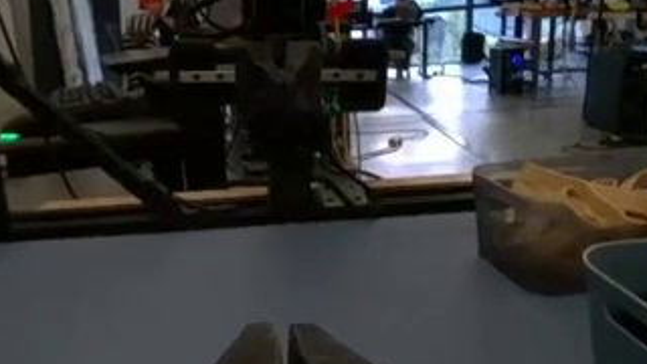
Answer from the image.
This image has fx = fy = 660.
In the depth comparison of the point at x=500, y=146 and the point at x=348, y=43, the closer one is the point at x=348, y=43.
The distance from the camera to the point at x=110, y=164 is seventy-five centimetres.
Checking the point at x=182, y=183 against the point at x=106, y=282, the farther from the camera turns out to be the point at x=182, y=183.
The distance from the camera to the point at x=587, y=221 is fifty-six centimetres.
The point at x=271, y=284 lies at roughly fifty-nine centimetres from the camera.
